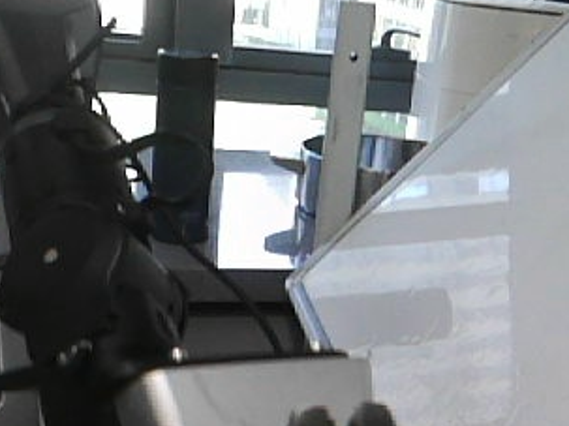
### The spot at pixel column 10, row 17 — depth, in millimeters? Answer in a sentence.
The distance between the lens and the spot at pixel column 10, row 17 is 495 mm.

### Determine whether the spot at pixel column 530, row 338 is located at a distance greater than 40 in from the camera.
no

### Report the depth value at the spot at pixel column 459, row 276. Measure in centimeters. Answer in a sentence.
From the viewpoint of this photo, the spot at pixel column 459, row 276 is 76.6 cm away.

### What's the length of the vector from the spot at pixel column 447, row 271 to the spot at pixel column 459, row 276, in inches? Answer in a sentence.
The distance separating the spot at pixel column 447, row 271 and the spot at pixel column 459, row 276 is roughly 0.9 in.

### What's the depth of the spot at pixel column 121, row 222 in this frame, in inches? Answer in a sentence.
The spot at pixel column 121, row 222 sits 15.0 in from the camera.

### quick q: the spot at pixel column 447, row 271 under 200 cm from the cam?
yes

